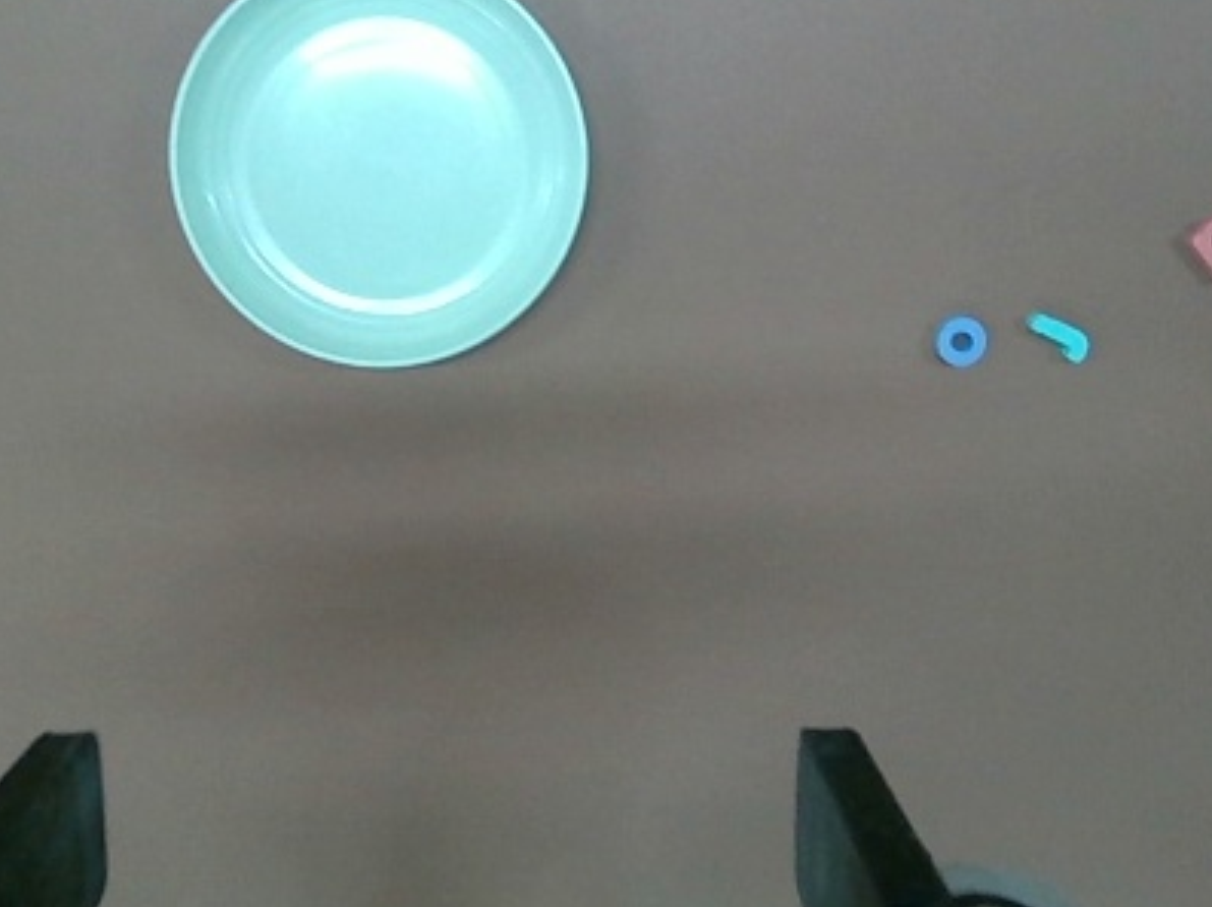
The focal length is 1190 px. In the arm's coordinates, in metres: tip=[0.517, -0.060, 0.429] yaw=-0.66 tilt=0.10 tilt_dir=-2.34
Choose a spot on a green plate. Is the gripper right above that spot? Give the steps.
Green plate: pixel (380, 129)
Spot straight below the gripper: (516, 277)
Error right in the picture ~ -0.064 m
Error up in the picture ~ 0.072 m
Picture right, in the arm's axes = (cos(yaw), sin(yaw)) = (cos(-0.66), sin(-0.66)) = (0.790, -0.613)
Picture up, in the arm's axes = (-sin(yaw), cos(yaw)) = (0.613, 0.790)
Move = error right * picture right + error up * picture up = -0.064 * (0.790, -0.613) + 0.072 * (0.613, 0.790) = (-0.006, 0.096) m
New position = tip + move = (0.517, -0.060) + (-0.006, 0.096) = (0.511, 0.036) m
Distance to move = sqrt((-0.006)**2 + 0.096**2) = 0.096 m
Lined up (within 0.02 m)? 0.096 >= 0.02, so no
